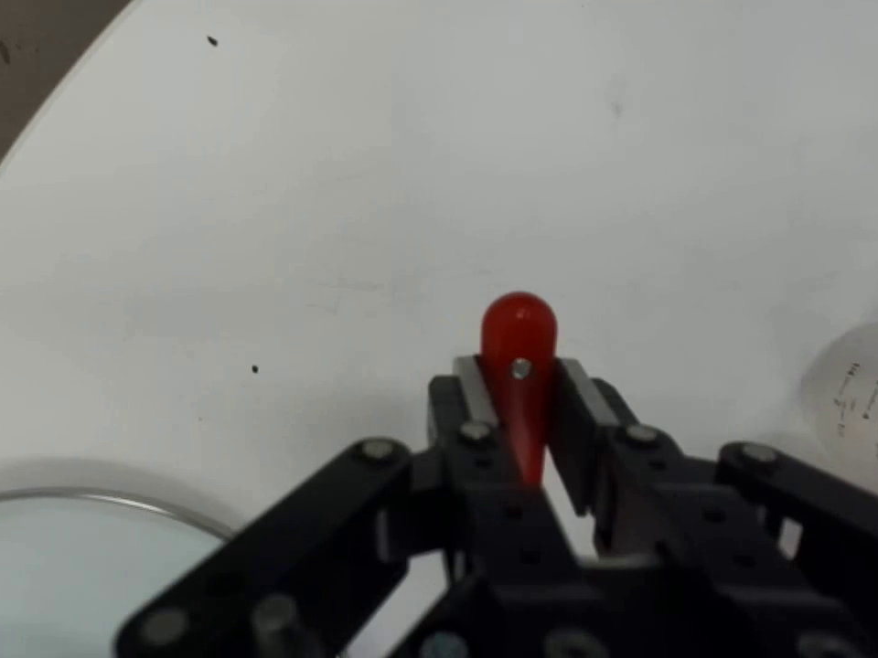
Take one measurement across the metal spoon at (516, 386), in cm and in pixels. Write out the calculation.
Physical span ≈ 1.5 cm
Edge pixels: (487, 384), (549, 390)
Span in pixels = sqrt((549 - 487)^2 + (390 - 384)^2) = 62 px
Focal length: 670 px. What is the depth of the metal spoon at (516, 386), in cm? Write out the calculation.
Depth = focal length * physical span / span in pixels = 670 * 1.5 / 62 = 16.2 cm
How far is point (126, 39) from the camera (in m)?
0.225
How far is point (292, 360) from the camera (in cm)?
25.9
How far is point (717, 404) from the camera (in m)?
0.287
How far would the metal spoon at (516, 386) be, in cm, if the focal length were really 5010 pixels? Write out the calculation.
Depth = focal length * physical span / span in pixels = 5010 * 1.5 / 62 = 121.2 cm
